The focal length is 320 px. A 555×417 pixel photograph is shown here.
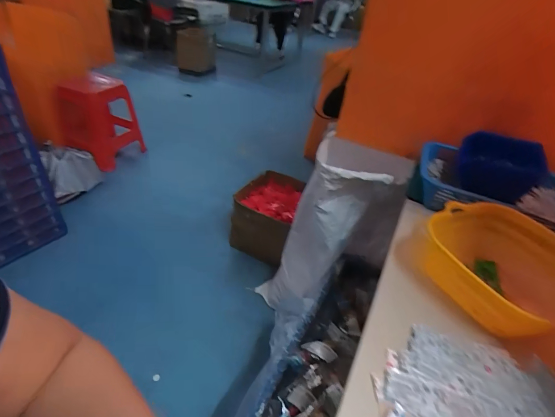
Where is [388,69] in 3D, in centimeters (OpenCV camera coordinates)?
(39.6, -49.6, 116.9)

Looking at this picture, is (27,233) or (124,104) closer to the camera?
(27,233)

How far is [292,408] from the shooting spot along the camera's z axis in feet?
1.97

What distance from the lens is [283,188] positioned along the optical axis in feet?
4.72

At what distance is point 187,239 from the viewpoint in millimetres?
1766

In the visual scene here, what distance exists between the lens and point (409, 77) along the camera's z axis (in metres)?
1.19

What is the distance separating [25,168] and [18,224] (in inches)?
9.99

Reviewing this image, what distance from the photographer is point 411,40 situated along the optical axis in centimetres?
105.2

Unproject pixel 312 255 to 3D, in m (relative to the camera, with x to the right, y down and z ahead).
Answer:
(0.111, 0.153, 1.019)

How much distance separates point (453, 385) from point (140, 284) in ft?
5.71

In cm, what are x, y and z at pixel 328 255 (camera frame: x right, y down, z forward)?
(14.9, 13.8, 92.9)

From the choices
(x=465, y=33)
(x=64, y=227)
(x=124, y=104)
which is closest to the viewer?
(x=465, y=33)

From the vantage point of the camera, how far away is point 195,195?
1816mm

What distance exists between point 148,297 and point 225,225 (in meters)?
0.63

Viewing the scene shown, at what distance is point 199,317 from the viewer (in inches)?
66.50

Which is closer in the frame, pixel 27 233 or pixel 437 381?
pixel 437 381

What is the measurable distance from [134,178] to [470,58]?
1.61 m

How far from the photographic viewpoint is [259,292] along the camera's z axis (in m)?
1.31

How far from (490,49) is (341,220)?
2.507 ft

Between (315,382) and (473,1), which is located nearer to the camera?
(315,382)

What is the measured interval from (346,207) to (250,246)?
0.71 m

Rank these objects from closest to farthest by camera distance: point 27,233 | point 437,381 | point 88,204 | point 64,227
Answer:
point 437,381, point 27,233, point 64,227, point 88,204

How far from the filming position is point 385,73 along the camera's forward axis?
1.18 meters
